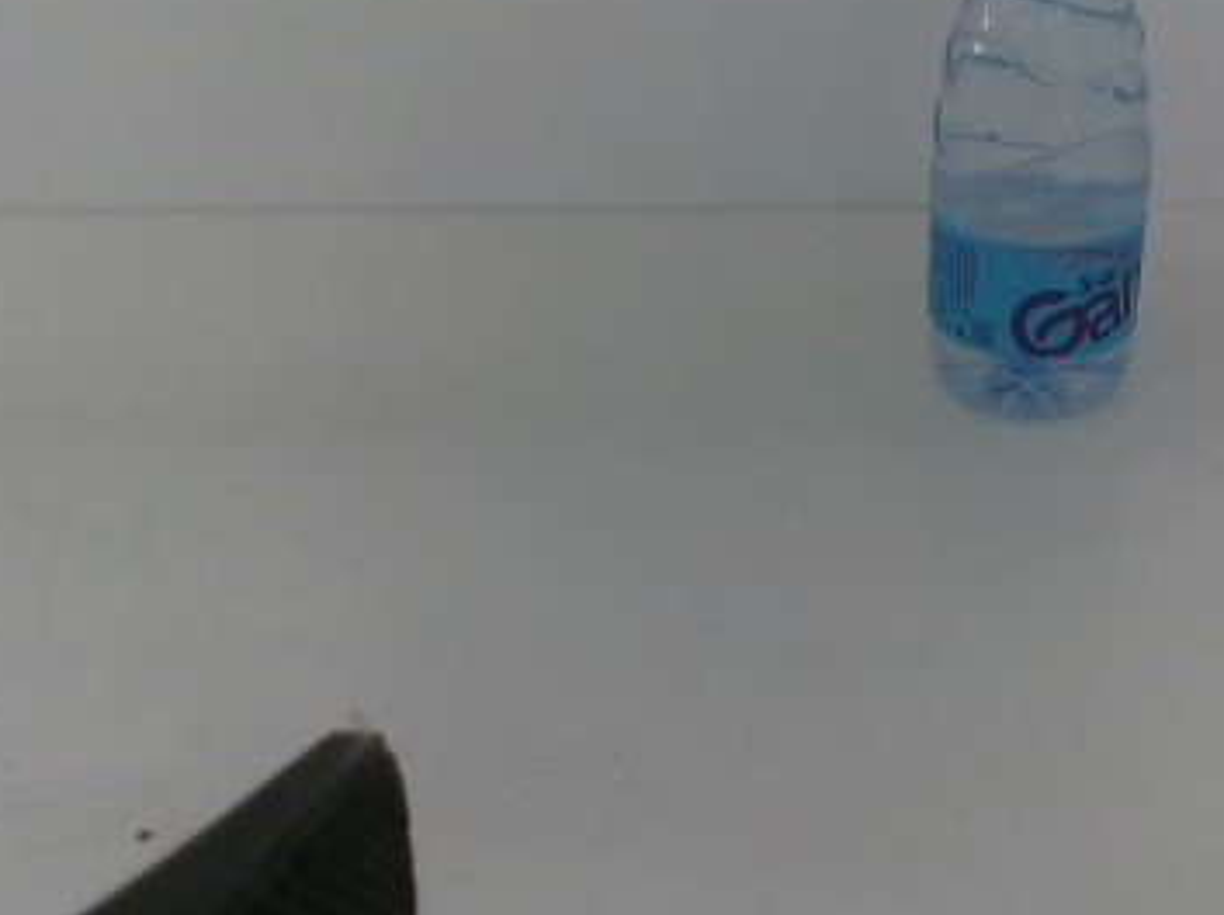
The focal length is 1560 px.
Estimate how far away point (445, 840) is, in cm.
33.6
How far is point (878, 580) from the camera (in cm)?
41.5
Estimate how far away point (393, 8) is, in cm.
59.0
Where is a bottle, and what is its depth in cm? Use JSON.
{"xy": [1041, 150], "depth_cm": 44.0}
